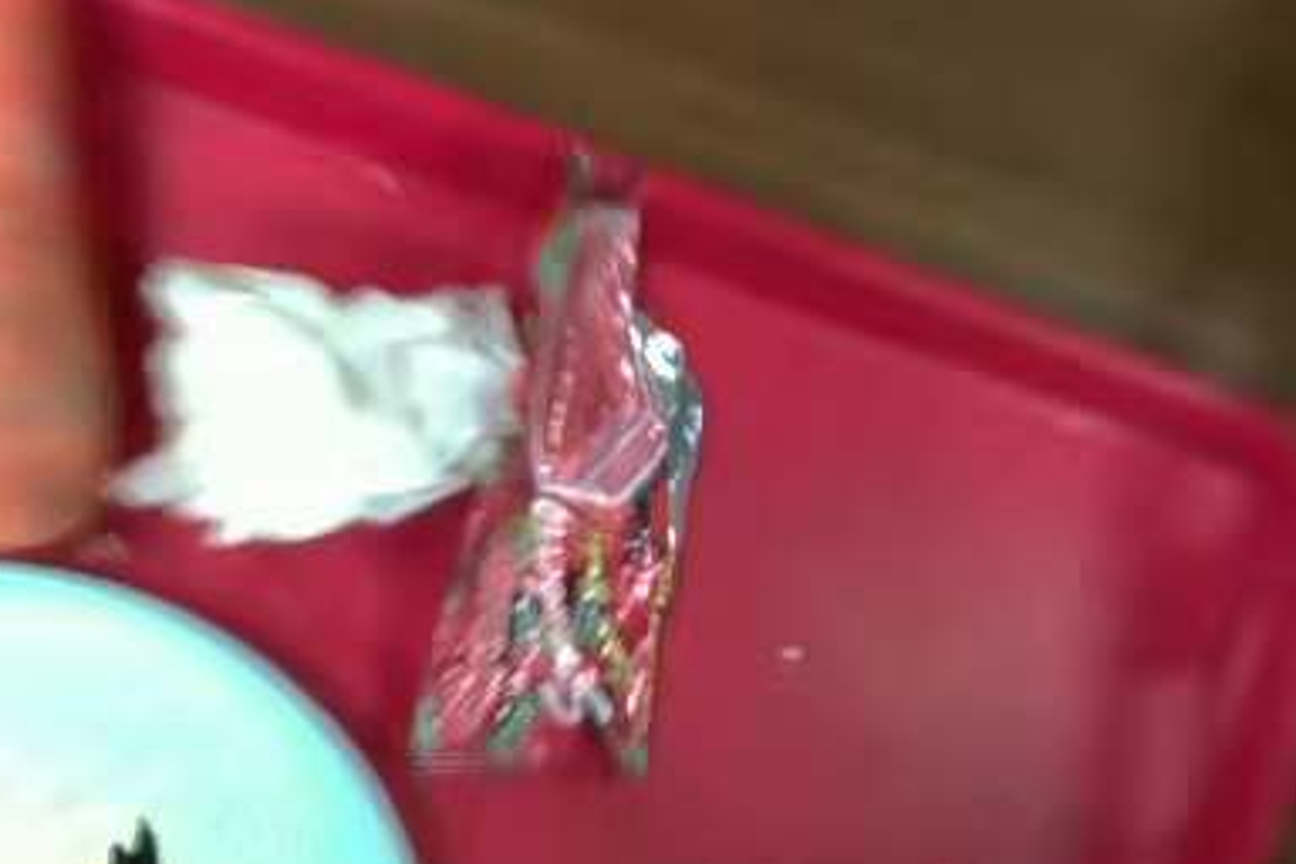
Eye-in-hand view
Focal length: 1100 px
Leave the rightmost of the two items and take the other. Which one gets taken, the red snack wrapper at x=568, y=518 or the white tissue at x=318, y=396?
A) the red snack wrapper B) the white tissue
B)
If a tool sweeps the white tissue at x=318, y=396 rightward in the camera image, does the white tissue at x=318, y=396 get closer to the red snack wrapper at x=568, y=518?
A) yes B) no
A)
